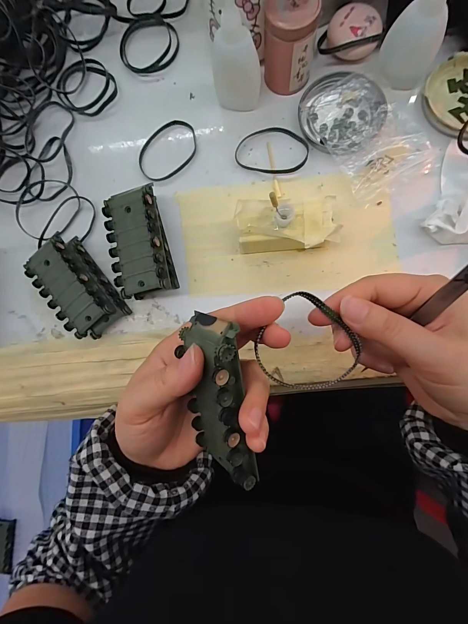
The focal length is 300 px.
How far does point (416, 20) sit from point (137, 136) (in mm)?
259

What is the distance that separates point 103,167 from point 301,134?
203mm

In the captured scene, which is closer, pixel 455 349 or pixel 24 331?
pixel 455 349

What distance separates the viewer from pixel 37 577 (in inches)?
10.03

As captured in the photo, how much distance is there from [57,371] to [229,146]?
0.275 meters

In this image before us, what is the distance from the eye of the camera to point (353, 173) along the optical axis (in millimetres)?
275

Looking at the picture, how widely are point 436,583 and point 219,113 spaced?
593mm

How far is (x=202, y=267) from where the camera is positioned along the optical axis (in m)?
0.289

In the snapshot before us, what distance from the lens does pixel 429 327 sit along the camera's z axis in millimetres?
174

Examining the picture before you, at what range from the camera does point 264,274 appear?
0.926ft

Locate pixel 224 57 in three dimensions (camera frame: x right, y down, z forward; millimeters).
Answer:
(-8, -217, 257)

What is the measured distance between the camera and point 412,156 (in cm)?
27.3

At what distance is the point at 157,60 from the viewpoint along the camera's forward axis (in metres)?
0.316

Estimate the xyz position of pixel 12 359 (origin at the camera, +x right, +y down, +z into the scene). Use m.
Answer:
(-0.218, 0.047, 0.295)

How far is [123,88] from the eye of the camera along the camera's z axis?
319mm

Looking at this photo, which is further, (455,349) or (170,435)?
(170,435)

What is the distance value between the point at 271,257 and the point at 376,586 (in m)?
0.445

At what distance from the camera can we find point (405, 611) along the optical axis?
14.31 inches

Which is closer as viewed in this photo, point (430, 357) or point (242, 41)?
point (430, 357)

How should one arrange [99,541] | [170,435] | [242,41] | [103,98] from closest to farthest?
[170,435] < [99,541] < [242,41] < [103,98]

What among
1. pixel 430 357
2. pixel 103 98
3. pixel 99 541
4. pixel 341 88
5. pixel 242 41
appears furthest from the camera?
pixel 103 98

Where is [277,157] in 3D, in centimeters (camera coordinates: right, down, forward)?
(4.3, -15.0, 29.3)

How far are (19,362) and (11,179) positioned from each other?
192 mm
